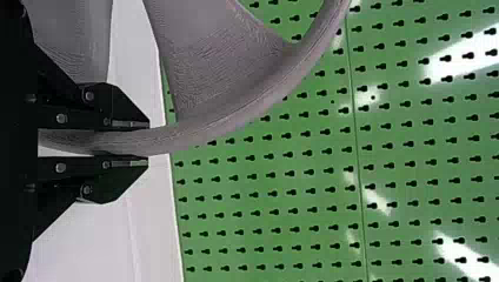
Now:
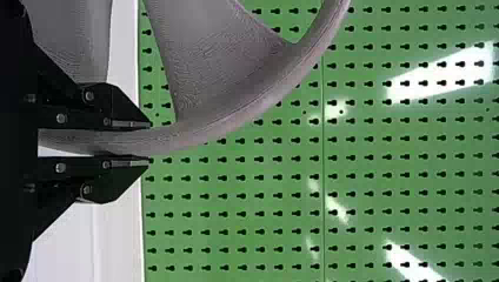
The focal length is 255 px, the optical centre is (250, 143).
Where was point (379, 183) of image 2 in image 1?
[422, 172]
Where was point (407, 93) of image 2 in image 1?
[449, 69]
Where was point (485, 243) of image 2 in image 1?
out of view
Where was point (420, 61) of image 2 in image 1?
[463, 31]
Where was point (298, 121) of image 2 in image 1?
[326, 112]
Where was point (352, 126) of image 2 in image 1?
[386, 112]
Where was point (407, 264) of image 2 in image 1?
[463, 260]
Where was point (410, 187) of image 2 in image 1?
[459, 174]
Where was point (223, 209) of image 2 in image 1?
[255, 208]
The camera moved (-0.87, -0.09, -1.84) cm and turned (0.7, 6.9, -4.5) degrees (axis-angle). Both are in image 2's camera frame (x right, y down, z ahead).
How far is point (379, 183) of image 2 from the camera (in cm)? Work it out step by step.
In image 1: (422, 172)
Lens distortion: small
With the camera's turn undone = (422, 172) rotated by (-0.7, -6.9, 4.5) degrees = (378, 184)
Disparity in x = 378 − 379 = -1 px, too small to triangulate
Depth ≈ 68.7 cm
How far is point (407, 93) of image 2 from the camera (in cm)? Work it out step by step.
In image 1: (449, 69)
Lens distortion: small
With the camera's turn undone = (449, 69) rotated by (-0.7, -6.9, 4.5) degrees = (408, 92)
Disparity in x = 408 − 407 = 1 px, too small to triangulate
Depth ≈ 68.2 cm
